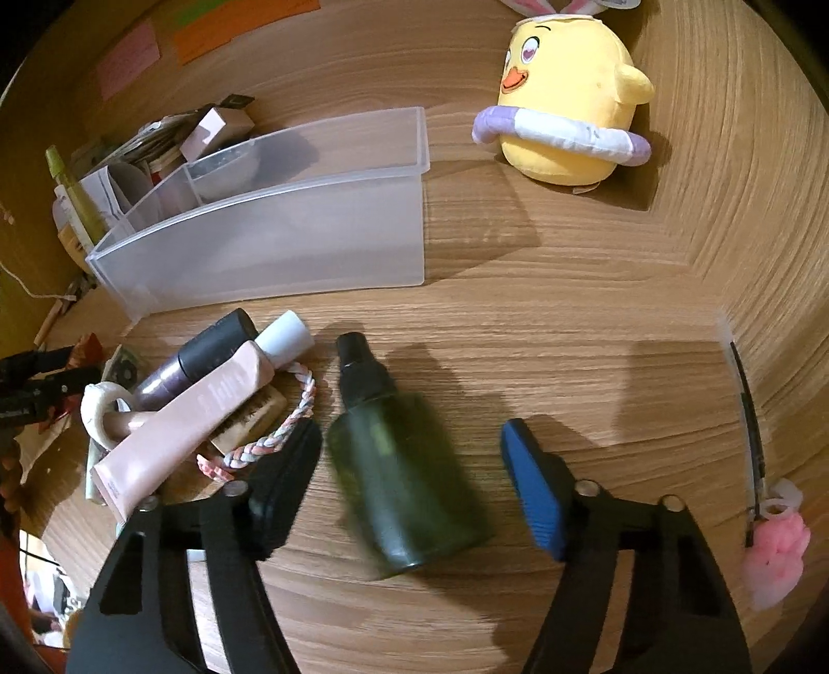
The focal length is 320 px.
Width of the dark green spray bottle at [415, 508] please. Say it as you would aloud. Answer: four centimetres
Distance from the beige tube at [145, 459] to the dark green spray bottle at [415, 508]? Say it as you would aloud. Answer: thirteen centimetres
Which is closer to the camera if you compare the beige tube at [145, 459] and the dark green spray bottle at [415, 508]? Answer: the dark green spray bottle
